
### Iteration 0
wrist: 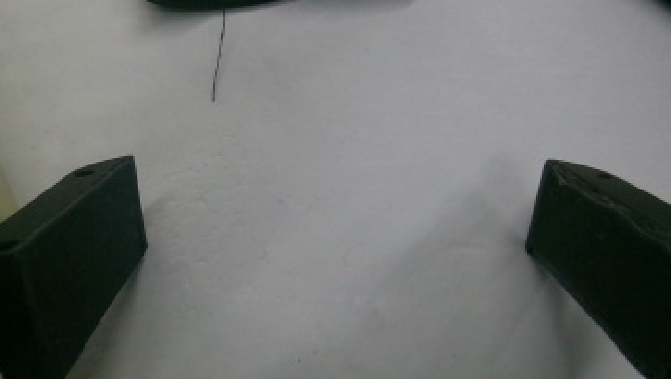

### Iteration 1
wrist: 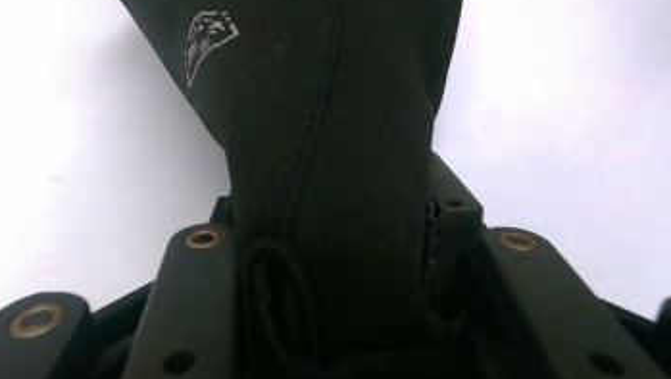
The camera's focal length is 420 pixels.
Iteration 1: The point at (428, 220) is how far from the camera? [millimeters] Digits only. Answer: 82
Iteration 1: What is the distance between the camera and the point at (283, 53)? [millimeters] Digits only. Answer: 77
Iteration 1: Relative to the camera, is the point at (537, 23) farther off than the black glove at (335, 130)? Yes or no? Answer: Yes
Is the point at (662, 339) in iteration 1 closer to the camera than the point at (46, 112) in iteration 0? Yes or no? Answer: Yes
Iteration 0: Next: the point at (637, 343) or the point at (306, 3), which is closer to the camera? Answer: point at (637, 343)
